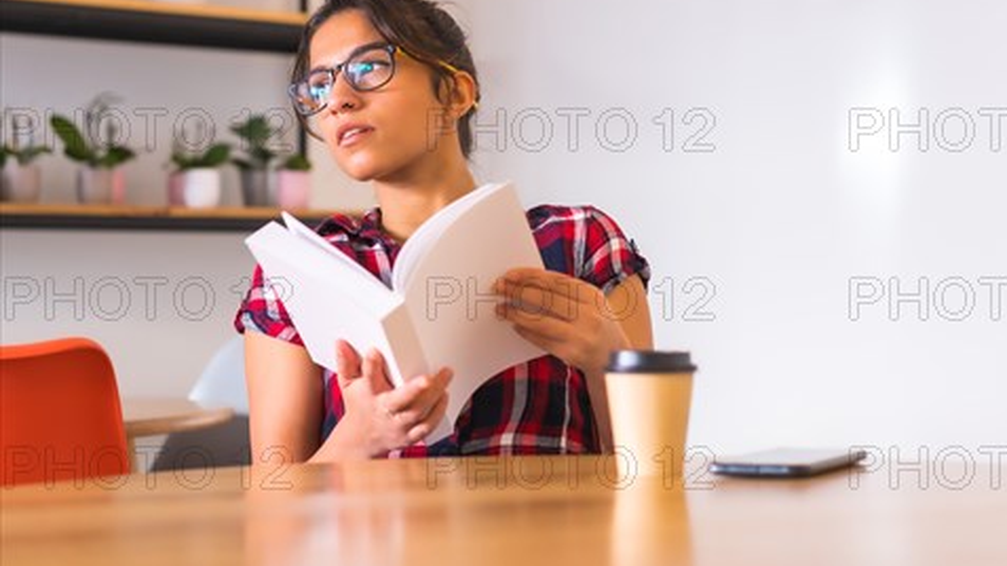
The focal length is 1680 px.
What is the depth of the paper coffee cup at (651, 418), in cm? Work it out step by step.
Edge pixels: (655, 349), (645, 482)
Physical size ≈ 11.2 cm
Apparent size = √((655 - 645)² + (482 - 349)²) = 133 px
Depth = focal length × physical size / apparent size = 1680 × 11.2 / 133 = 141.5 cm
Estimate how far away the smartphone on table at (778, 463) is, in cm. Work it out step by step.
Edge pixels: (711, 463), (860, 463)
Physical size ≈ 12.7 cm
Apparent size = 860 - 711 = 149 px
Depth = focal length × physical size / apparent size = 1680 × 12.7 / 149 = 143.2 cm
